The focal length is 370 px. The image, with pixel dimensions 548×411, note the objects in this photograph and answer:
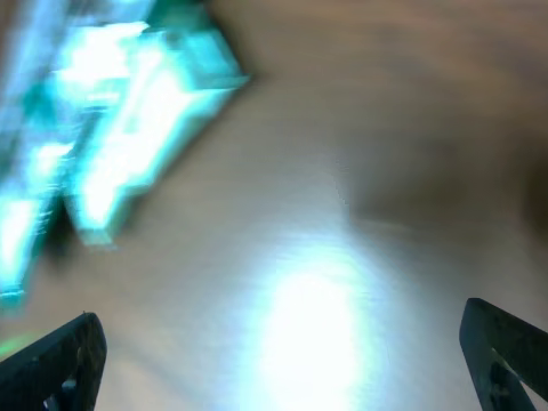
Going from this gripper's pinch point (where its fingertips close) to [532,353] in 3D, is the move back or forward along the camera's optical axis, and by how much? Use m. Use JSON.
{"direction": "back", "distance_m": 0.025}

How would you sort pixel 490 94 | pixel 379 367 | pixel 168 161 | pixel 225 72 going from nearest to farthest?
1. pixel 490 94
2. pixel 379 367
3. pixel 225 72
4. pixel 168 161

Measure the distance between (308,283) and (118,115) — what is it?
11.7 centimetres

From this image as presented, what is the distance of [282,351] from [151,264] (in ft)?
0.277

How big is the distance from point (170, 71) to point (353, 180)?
0.301ft

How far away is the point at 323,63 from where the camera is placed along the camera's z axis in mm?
149

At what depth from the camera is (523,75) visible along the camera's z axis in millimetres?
119

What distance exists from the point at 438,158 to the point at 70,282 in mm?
223

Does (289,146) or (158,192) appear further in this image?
(158,192)

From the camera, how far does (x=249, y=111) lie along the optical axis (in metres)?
0.166

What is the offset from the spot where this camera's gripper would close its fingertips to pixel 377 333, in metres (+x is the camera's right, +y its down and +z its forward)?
(0.041, 0.016, 0.051)

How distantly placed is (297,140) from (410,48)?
0.179ft

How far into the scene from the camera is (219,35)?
0.171 m

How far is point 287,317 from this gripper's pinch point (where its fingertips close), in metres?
0.071

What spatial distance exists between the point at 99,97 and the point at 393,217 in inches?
5.66

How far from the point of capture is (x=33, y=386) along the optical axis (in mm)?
69

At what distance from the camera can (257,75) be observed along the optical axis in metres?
0.163

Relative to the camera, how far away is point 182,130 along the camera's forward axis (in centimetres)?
18.3

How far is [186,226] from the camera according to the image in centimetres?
18.7

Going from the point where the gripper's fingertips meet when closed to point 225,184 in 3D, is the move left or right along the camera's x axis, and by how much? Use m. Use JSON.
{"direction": "left", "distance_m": 0.022}

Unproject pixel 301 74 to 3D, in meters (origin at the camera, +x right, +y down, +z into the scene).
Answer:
(0.012, -0.054, 0.154)

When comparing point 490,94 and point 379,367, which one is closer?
point 490,94

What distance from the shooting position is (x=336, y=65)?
14.7 centimetres

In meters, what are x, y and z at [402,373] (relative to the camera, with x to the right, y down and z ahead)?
(0.049, 0.065, 0.142)

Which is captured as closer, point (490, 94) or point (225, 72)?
point (490, 94)

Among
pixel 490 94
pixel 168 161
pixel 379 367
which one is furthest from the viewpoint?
pixel 168 161

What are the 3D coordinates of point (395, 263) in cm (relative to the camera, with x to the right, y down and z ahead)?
(4.6, 2.2, 14.1)
